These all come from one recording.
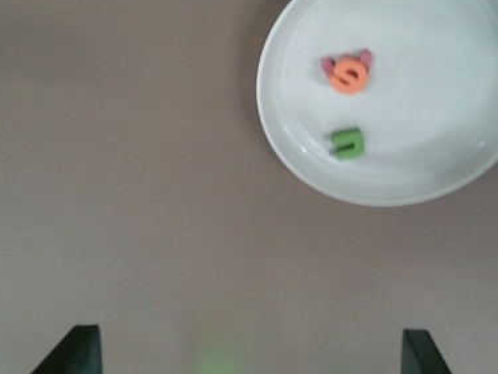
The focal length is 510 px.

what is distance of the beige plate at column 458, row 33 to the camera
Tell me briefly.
The beige plate at column 458, row 33 sits about 339 millimeters away.
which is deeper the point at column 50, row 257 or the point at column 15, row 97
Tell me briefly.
That's the point at column 50, row 257.
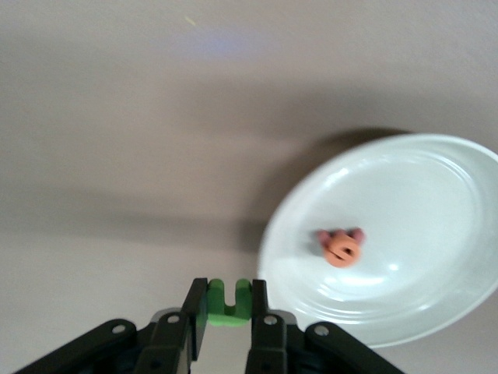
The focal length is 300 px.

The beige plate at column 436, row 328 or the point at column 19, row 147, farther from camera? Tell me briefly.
I think the beige plate at column 436, row 328.
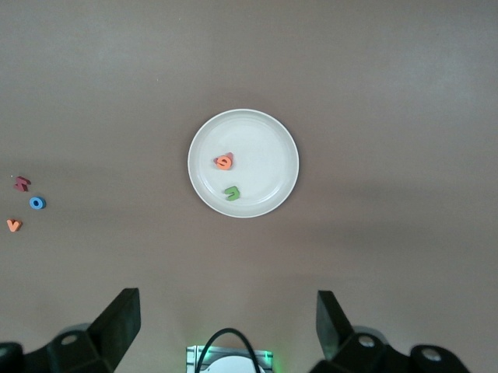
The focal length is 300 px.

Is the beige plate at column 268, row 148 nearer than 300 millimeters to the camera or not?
no
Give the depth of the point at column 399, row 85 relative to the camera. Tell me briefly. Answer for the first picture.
I'd estimate 367 millimeters.
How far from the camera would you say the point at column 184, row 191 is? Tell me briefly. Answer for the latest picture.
Close to 578 millimeters.
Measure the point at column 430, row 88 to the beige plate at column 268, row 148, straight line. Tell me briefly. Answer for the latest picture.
Estimated: 300 millimeters.
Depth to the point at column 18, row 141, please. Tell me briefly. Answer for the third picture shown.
Estimated at 555 millimeters.
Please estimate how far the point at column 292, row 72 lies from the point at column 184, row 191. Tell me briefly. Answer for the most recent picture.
Close to 292 millimeters.
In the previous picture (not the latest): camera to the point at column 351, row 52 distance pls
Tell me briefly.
About 182 millimeters from the camera.
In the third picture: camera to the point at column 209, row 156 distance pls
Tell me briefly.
Looks like 552 millimeters.
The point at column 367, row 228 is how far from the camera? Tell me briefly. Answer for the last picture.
About 594 millimeters.
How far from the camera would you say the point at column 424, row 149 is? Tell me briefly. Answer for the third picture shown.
About 552 millimeters.
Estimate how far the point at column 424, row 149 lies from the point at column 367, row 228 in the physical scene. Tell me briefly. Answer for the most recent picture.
Around 181 millimeters, point to point.
